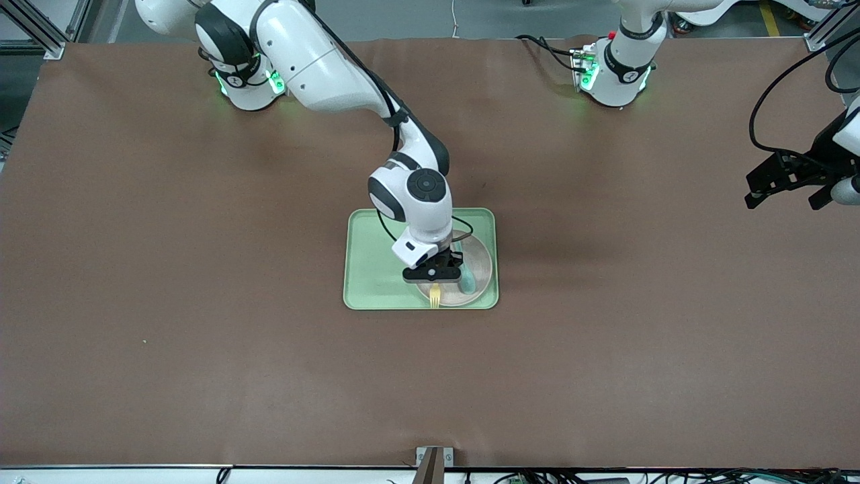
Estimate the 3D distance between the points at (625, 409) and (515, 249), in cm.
44.0
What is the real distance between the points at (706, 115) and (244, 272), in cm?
135.3
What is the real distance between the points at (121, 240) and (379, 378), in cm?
77.5
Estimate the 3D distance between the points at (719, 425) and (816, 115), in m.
0.941
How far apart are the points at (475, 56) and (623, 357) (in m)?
0.947
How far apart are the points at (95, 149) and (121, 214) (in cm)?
24.0
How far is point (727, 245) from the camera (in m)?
1.132
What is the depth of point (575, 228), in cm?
115.5
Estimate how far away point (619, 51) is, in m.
1.138
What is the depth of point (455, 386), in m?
1.021
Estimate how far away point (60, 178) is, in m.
1.231
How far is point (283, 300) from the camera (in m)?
1.105
